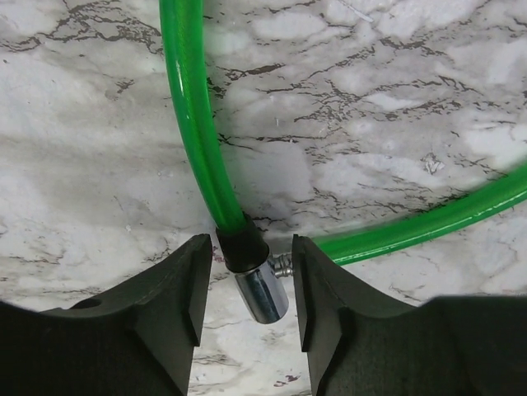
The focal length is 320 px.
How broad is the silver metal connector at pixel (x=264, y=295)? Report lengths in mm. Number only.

21

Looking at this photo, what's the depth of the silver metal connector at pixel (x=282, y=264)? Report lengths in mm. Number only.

159

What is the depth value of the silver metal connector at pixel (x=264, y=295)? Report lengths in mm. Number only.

154

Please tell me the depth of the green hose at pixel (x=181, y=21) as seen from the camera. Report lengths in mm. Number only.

101

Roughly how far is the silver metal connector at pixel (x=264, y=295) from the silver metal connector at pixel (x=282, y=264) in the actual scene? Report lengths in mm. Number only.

17

